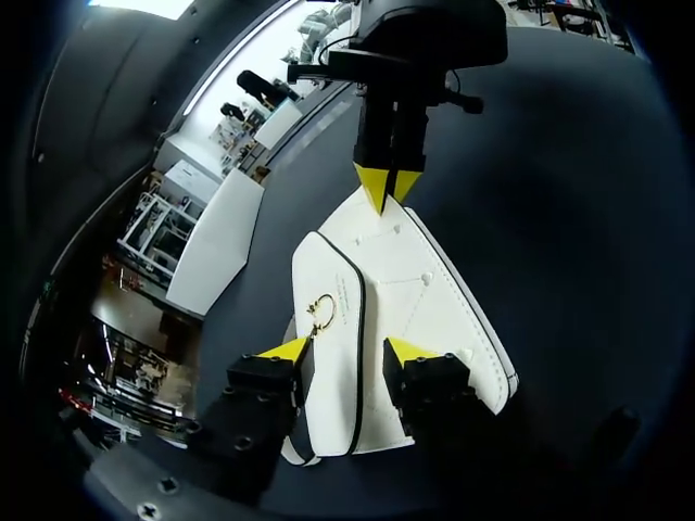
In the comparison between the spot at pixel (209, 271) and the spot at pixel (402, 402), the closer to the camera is the spot at pixel (402, 402).
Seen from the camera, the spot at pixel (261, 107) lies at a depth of 4.145 m.
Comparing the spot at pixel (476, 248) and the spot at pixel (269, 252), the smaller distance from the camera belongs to the spot at pixel (476, 248).
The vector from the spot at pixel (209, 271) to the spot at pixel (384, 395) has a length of 0.544 m.
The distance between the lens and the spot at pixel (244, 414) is 0.056 m.
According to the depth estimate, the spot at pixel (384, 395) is 0.112 m from the camera.
